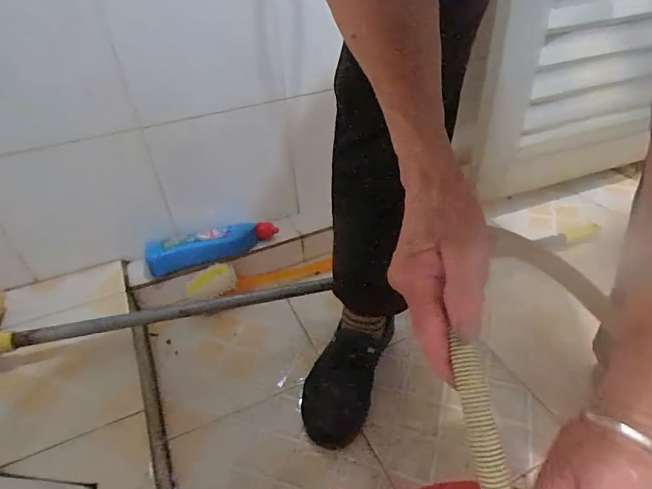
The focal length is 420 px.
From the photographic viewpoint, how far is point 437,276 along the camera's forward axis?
271 millimetres

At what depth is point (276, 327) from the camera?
741 mm

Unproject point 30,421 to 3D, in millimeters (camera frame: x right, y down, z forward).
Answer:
(-381, 229, 539)

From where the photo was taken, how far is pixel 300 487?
55.9 cm

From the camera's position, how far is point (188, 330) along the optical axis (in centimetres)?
71.6

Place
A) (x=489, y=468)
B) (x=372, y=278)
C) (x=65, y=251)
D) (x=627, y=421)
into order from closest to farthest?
1. (x=489, y=468)
2. (x=627, y=421)
3. (x=372, y=278)
4. (x=65, y=251)

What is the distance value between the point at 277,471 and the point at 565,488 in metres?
0.402

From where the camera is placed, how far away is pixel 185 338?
706 millimetres

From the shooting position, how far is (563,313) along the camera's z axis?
674 mm

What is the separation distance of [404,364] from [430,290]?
402mm

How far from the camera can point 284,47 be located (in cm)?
71.7

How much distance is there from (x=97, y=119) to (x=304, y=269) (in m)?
0.446

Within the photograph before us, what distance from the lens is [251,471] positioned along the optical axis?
57.0 centimetres

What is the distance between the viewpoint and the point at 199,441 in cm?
59.9

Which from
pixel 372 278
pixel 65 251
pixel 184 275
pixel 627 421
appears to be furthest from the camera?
pixel 65 251

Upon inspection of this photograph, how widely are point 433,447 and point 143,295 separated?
525 mm

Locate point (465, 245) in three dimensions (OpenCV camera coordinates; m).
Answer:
(0.088, 0.001, 0.263)

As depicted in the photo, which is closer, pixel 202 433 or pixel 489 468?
pixel 489 468

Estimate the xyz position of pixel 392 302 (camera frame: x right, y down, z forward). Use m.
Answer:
(0.099, 0.085, 0.617)

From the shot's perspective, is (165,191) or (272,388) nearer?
(272,388)

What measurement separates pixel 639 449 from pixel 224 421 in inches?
20.65

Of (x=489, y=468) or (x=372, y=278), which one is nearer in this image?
(x=489, y=468)

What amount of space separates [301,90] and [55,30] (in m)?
0.371
